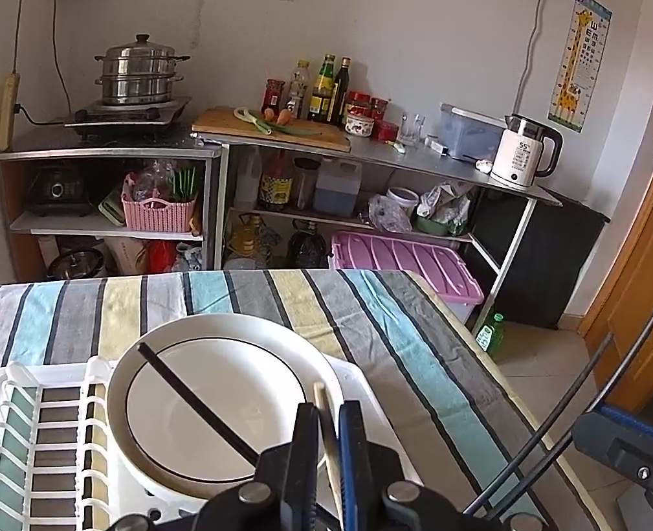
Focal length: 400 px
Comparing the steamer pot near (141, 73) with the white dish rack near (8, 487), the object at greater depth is the steamer pot.
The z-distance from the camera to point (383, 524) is 6.8 centimetres.
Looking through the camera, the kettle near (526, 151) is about 112.2 centimetres away.
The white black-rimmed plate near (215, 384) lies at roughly 26.3 centimetres from the camera.
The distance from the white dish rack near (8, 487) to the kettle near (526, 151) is 138.1 centimetres.
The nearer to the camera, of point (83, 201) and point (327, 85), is point (83, 201).
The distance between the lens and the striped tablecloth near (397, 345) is 43.2 centimetres.
